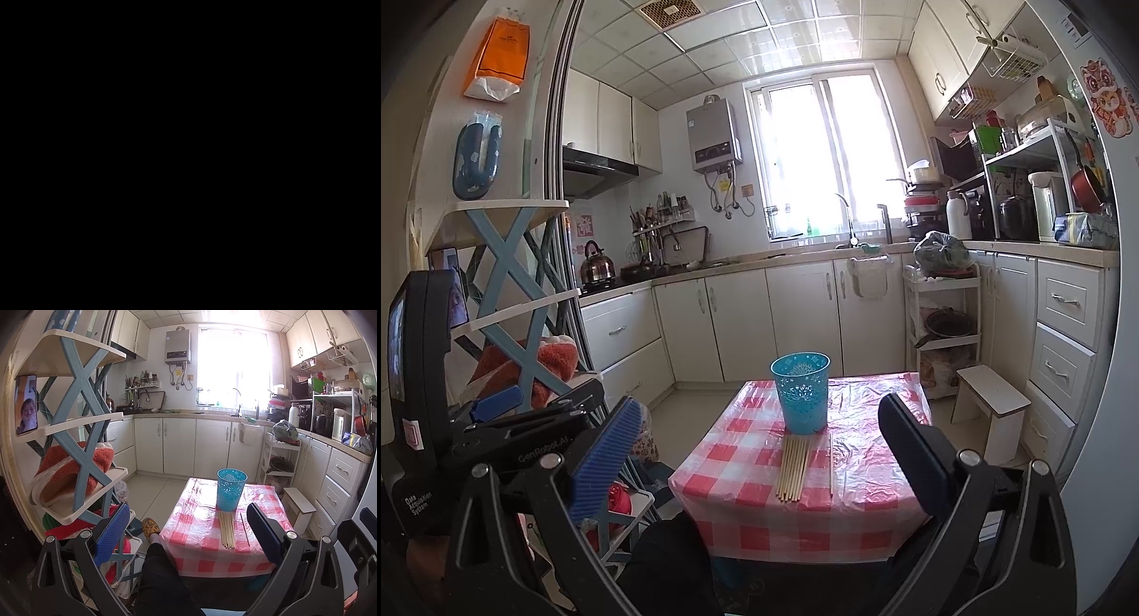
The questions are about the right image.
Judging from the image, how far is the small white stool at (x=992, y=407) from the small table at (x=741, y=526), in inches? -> 34.5 in
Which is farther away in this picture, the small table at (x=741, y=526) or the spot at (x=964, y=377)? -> the spot at (x=964, y=377)
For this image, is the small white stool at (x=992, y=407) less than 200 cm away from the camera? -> yes
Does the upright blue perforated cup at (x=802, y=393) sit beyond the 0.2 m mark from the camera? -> yes
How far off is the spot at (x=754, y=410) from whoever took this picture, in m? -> 0.766 m
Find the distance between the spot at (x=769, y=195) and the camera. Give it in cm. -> 206.1 cm
